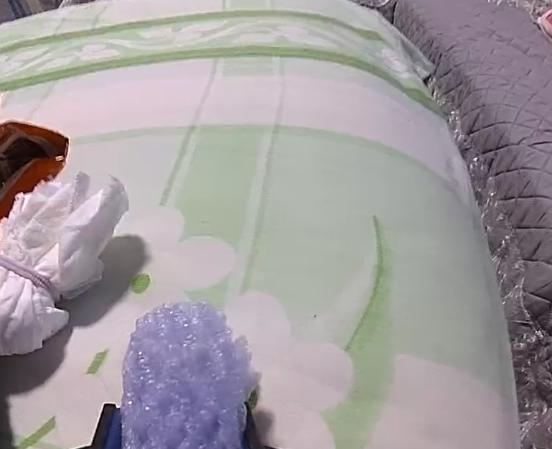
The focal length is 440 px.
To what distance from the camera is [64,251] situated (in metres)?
0.148

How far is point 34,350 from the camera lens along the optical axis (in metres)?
0.136

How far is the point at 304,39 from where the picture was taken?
32.4cm

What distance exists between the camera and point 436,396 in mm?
137

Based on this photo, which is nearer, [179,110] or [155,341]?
[155,341]

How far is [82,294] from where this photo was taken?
16.1 centimetres

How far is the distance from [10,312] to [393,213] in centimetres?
16.2

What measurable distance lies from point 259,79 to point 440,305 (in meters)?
0.181

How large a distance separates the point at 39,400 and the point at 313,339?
0.099 m

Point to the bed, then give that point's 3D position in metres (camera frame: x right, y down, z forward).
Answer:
[321,139], at (0.025, -0.045, 0.229)

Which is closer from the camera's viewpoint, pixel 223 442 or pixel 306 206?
pixel 223 442

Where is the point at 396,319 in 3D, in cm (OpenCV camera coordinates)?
(4.5, 3.3, 15.6)

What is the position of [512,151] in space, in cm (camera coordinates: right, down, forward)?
(31.4, -10.6, 51.5)

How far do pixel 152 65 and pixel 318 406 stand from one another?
0.871 ft

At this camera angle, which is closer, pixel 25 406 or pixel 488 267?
pixel 25 406

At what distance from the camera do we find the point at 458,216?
22.3cm

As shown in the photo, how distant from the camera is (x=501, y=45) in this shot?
71.9cm

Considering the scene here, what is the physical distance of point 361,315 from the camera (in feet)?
0.509
